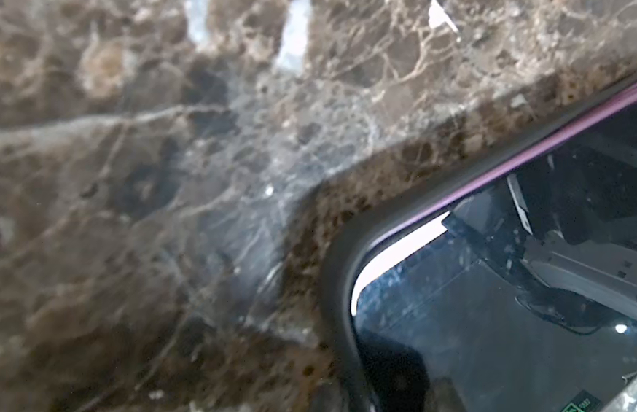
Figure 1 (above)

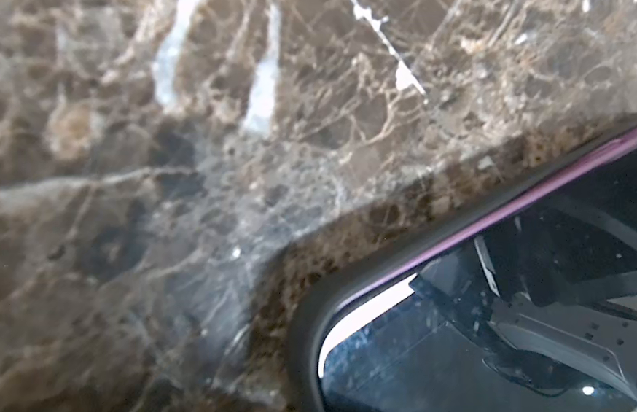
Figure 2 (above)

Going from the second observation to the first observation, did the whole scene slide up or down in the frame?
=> up
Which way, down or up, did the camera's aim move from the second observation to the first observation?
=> down
